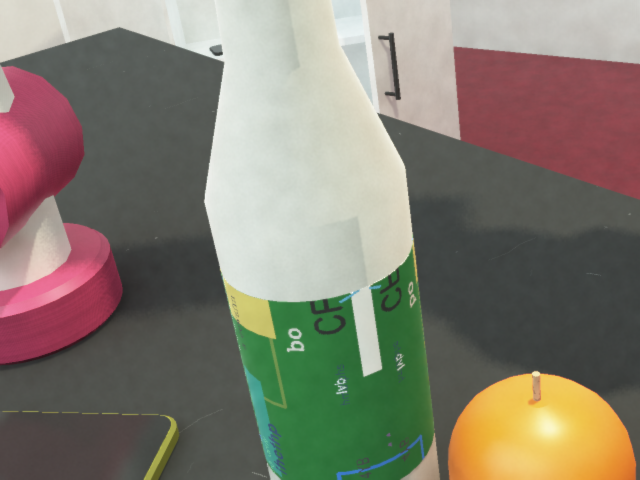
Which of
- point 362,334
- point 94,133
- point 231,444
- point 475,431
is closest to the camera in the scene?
point 362,334

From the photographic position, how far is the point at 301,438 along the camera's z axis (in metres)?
0.268

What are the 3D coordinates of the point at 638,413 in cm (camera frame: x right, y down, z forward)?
(12.8, 7.0, 34.6)

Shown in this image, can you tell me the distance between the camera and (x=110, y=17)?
174.9 cm

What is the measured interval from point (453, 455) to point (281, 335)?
0.265 feet

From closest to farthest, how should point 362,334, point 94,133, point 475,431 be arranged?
point 362,334 → point 475,431 → point 94,133

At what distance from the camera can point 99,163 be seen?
0.677 m

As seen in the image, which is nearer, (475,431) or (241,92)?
(241,92)

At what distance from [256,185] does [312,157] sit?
0.056 ft

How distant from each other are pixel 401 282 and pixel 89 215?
38.8 centimetres

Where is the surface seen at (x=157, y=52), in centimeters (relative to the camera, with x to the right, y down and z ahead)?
(-17.8, -20.5, 94.3)

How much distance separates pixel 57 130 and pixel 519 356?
0.256 metres

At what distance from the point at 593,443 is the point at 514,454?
2.5 cm

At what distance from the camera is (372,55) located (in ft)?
5.689

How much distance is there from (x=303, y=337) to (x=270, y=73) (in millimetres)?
75

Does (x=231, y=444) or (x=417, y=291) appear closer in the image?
(x=417, y=291)

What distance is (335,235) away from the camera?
0.761 ft

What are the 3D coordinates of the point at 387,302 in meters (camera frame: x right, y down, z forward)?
(0.020, 0.018, 0.249)

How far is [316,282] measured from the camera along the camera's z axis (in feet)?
0.780

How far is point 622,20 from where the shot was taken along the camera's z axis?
10.097 ft

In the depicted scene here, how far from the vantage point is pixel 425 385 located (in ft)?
0.917

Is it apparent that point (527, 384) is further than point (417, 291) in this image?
Yes

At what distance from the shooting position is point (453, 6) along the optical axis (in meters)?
3.525
